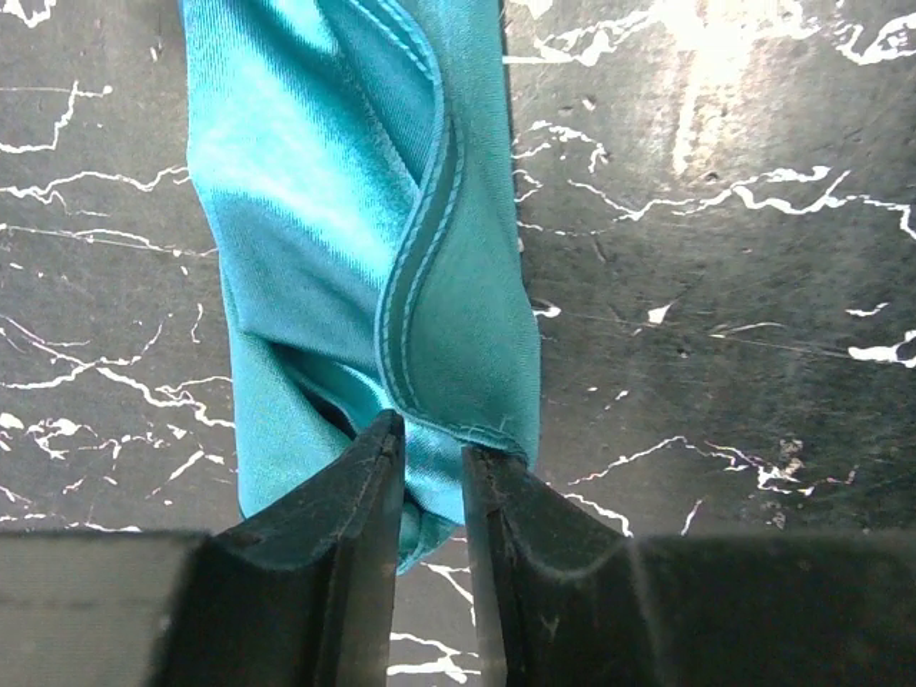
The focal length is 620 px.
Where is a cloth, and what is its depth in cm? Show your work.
Location: (351, 178)
Edges: (223, 293), (519, 257)
Apparent span = sqrt((519 - 223)^2 + (293 - 257)^2) = 298 px
Physical span: about 8.4 cm
Distance = focal length * physical span / apparent span = 620 * 8.4 / 298 = 17.5 cm
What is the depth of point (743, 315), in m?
0.17
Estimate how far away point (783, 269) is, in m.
0.16
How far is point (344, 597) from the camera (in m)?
0.08
